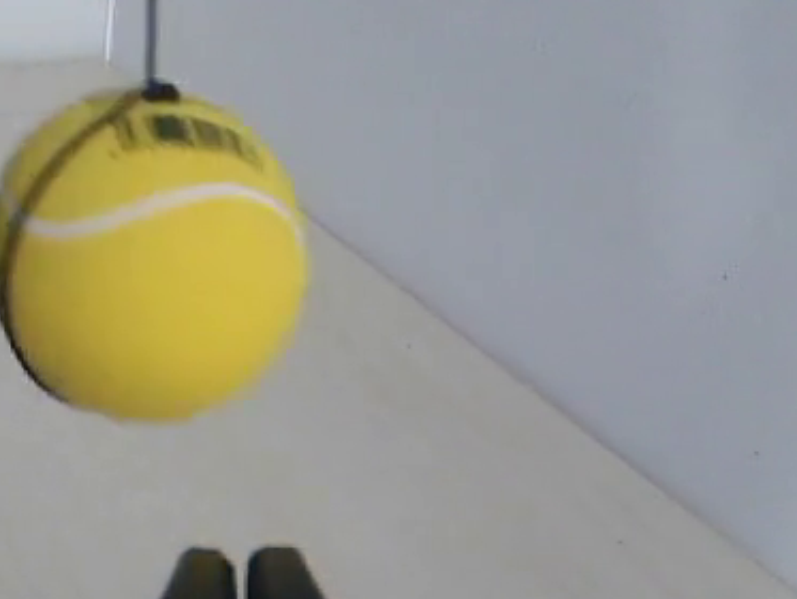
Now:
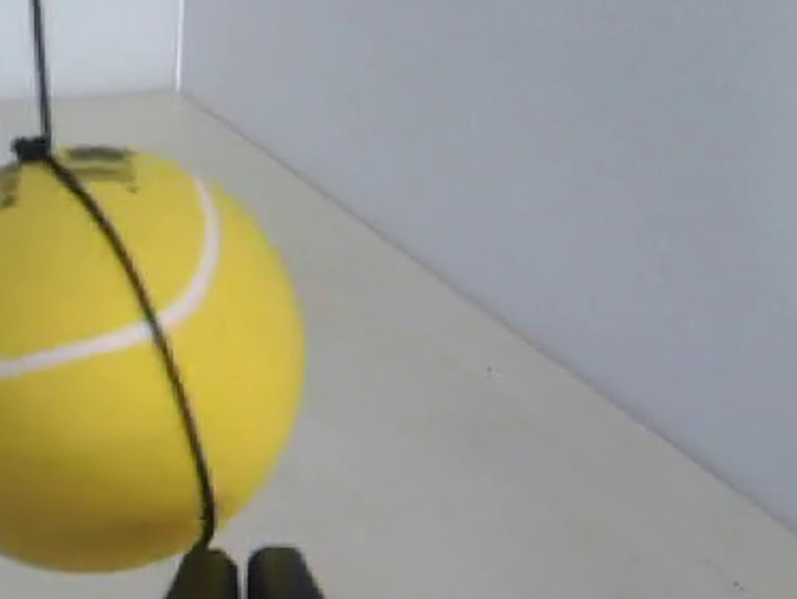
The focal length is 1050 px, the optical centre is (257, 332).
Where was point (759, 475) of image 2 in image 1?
[643, 446]
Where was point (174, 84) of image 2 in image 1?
[104, 54]
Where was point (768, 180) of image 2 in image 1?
[661, 182]
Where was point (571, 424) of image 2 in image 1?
[480, 397]
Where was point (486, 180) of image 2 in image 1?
[407, 168]
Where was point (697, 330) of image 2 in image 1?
[594, 314]
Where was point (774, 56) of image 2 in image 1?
[670, 71]
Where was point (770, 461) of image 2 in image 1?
[653, 433]
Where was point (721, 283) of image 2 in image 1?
[616, 273]
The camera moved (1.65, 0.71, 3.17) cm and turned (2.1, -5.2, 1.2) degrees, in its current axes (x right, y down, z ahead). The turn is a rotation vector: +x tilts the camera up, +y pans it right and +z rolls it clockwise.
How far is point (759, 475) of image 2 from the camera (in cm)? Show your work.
Match in image 1: (643, 446)
Lens distortion: small
Corrected for the turn = (643, 446) rotated by (-2.1, 5.2, -1.2) degrees = (760, 481)
Parallax in y = 481 - 475 = 6 px, too small to triangulate
Estimated depth ~ 46.6 cm
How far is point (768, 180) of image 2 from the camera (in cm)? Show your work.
Match in image 1: (661, 182)
Lens distortion: small
Corrected for the turn = (661, 182) rotated by (-2.1, 5.2, -1.2) degrees = (769, 206)
Parallax in y = 206 - 180 = 26 px
Pixels from centre = 206 - 332 = -126 px
Depth = (focal length * move down - pixels from centre * move ahead) / parallax = (1050 * 0.71 - (-126) * 3.17) / 26 = (745.5 - (-399.42)) / 26 = 1144.92 / 26 = 44.0 cm
